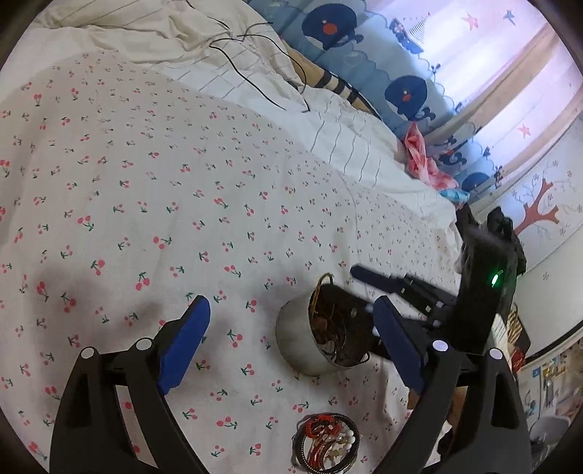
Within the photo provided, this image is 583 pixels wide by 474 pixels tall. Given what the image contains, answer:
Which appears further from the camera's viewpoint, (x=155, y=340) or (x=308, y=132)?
(x=308, y=132)

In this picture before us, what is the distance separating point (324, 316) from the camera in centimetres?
22.2

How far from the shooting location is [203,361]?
0.503ft

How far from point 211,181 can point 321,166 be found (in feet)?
0.918

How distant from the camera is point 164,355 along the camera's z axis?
2.51 inches

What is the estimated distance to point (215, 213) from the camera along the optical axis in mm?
234

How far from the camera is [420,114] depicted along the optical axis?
82.2cm

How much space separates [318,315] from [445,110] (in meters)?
1.140

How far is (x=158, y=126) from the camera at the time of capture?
0.804 ft

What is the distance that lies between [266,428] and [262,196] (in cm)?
27.2

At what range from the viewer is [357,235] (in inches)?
15.32

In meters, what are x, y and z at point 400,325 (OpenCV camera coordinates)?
(0.048, 0.038, 0.084)

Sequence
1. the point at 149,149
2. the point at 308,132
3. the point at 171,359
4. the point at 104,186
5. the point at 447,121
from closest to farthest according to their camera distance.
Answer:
the point at 171,359 < the point at 104,186 < the point at 149,149 < the point at 308,132 < the point at 447,121

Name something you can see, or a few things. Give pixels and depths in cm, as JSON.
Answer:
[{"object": "blue whale-print curtain", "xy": [400, 73], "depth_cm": 67.0}, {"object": "pink cloth", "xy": [422, 160], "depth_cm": 78.1}, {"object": "round metal tin", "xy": [302, 342], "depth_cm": 18.8}, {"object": "rumpled white striped duvet", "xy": [255, 91], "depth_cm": 44.8}, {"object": "cherry-print bedsheet", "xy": [182, 189], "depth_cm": 22.0}]

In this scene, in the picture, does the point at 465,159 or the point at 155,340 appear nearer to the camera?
the point at 155,340

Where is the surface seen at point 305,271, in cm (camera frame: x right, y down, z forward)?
(2.0, 4.3, 28.6)

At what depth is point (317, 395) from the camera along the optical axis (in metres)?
0.193

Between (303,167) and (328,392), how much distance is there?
36.3cm
